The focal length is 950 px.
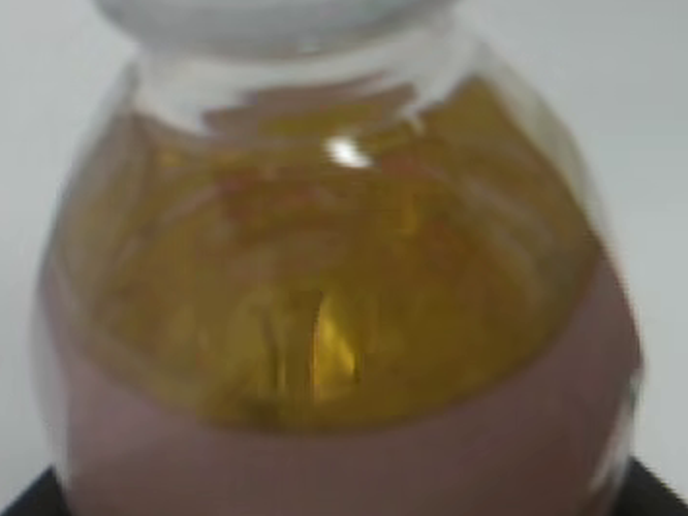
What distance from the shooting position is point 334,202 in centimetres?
35.6

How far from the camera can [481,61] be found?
382mm

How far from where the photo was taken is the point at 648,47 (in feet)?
1.180

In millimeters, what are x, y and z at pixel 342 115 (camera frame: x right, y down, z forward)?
(-1, -58, 389)

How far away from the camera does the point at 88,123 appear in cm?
41.3

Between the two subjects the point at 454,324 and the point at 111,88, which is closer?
the point at 454,324

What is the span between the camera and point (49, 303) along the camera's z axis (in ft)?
1.137

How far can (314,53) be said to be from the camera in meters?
0.414

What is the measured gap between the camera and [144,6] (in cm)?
45.0

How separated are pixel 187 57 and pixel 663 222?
8.77 inches

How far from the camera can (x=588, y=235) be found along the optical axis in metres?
0.314

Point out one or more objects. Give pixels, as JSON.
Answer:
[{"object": "bottle", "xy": [340, 379]}]

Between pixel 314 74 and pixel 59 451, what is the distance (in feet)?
0.618

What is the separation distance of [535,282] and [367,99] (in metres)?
0.118

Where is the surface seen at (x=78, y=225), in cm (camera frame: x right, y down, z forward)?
(-10.3, -1.2, 36.9)

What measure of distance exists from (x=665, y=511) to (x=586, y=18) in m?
0.310

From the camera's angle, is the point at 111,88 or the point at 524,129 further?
the point at 111,88
